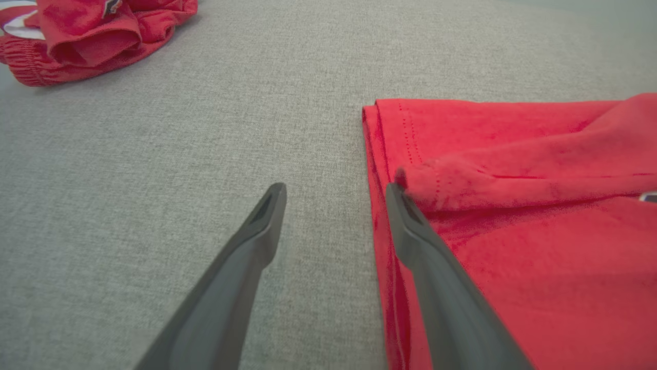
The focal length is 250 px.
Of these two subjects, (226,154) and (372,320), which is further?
(226,154)

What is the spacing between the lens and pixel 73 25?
161mm

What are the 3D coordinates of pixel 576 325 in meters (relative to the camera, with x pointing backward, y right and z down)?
(-0.096, 0.103, 0.061)

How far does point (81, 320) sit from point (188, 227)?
0.058 metres

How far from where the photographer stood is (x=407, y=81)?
0.182 metres

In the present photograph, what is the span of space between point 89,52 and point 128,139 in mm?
82

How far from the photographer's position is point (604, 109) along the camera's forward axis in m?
0.153

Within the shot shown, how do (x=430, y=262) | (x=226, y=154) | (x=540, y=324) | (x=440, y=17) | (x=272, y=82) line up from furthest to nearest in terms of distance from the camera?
(x=440, y=17)
(x=272, y=82)
(x=226, y=154)
(x=540, y=324)
(x=430, y=262)

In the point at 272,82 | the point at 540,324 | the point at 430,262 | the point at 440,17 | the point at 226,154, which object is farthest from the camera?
the point at 440,17

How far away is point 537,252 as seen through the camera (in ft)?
0.364

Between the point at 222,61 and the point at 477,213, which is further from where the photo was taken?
the point at 222,61

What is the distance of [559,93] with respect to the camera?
0.176m

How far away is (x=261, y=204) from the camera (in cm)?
9.0

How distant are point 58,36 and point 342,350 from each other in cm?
25.0

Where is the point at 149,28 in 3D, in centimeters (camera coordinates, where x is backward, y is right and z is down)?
(-20.4, -15.0, -12.6)

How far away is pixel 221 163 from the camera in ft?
0.468

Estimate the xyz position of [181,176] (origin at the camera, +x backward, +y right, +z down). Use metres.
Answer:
(-0.138, -0.081, 0.000)

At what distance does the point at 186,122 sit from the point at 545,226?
209mm

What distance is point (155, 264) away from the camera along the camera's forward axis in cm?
11.4

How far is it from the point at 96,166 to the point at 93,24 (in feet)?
0.360

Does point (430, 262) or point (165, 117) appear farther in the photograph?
point (165, 117)

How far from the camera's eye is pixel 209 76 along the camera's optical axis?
0.187m

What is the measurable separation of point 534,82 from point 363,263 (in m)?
0.190
